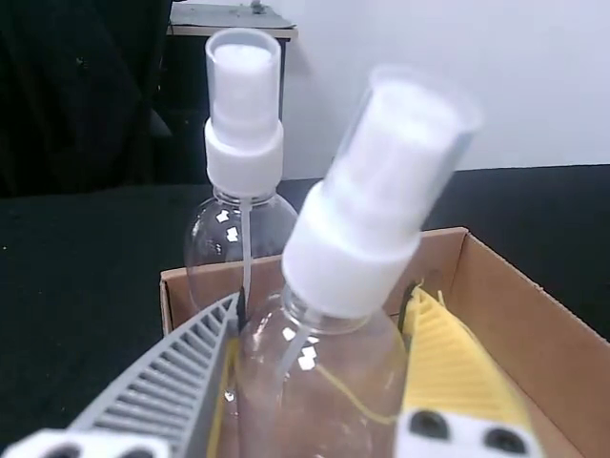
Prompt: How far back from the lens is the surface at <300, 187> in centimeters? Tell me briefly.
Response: Maybe 39.4 cm.

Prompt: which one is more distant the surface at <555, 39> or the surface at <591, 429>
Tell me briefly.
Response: That would be the surface at <555, 39>.

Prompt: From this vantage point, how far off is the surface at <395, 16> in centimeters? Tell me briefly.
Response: Its depth is about 131.1 cm.

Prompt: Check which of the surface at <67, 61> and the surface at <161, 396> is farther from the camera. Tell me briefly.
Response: Farther: the surface at <67, 61>

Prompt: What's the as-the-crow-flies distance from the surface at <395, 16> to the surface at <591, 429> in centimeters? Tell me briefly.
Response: approx 134.4 cm

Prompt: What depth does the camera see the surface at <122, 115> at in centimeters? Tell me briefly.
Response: Roughly 55.9 cm from the viewpoint.

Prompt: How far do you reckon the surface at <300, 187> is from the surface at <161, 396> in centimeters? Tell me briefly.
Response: About 31.8 cm apart.

